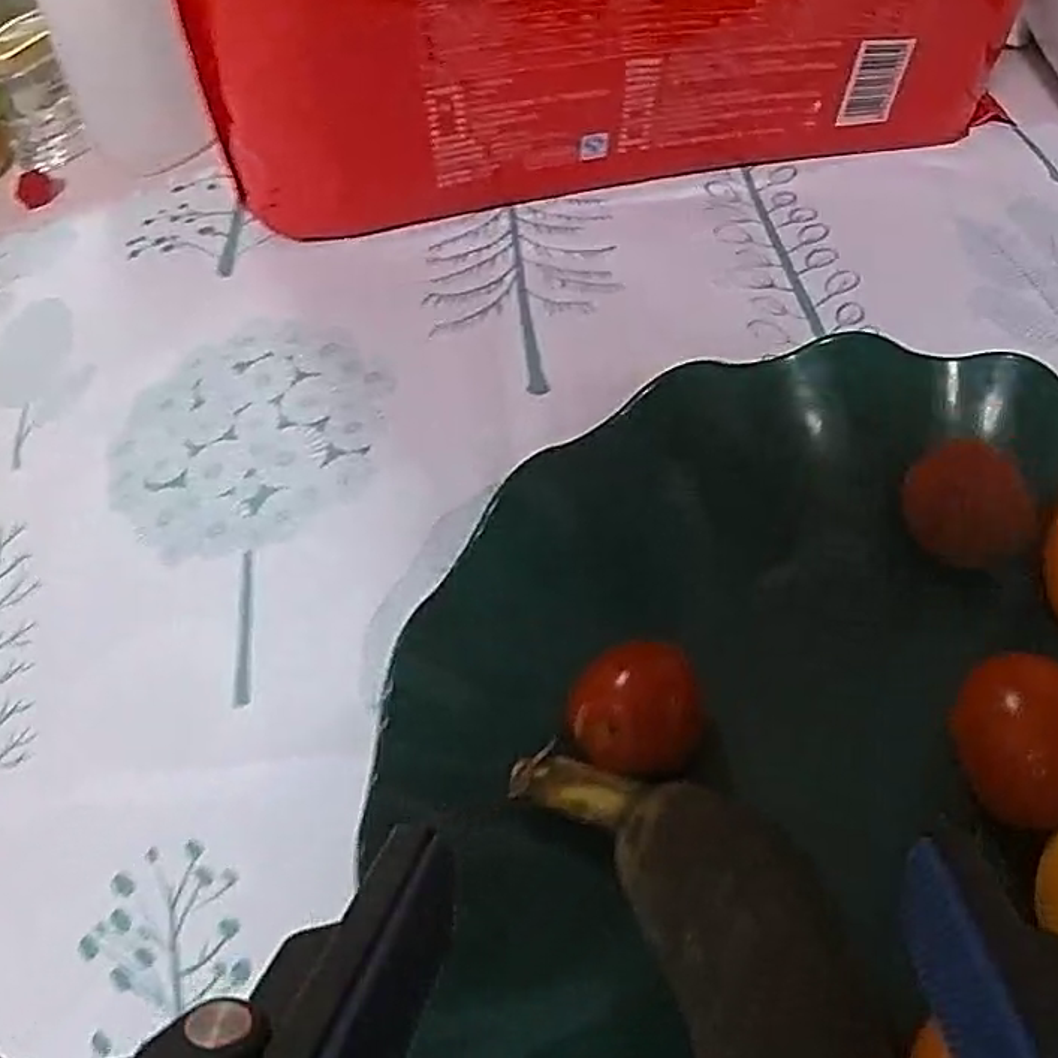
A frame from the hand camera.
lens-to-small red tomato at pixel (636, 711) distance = 17.6 centimetres
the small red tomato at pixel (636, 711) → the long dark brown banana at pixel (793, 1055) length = 7.1 centimetres
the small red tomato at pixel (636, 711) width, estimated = 2.6 centimetres
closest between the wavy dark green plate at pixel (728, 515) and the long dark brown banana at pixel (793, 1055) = the long dark brown banana
